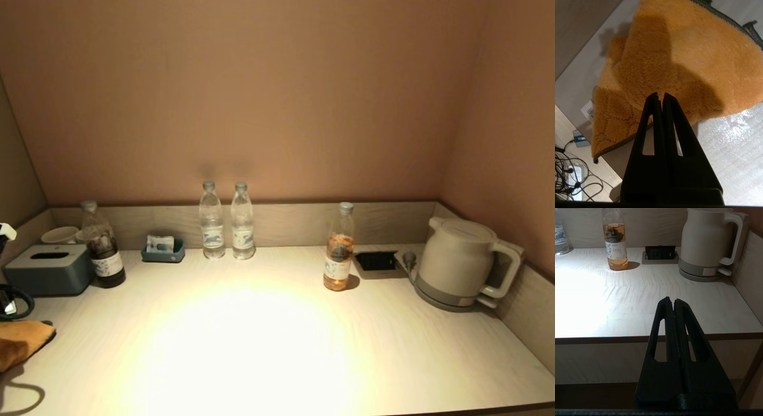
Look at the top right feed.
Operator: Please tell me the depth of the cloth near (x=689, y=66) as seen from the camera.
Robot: 16.0 centimeters
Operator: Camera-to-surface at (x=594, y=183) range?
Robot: 105.8 centimeters
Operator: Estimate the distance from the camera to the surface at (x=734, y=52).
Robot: 16.3 centimeters
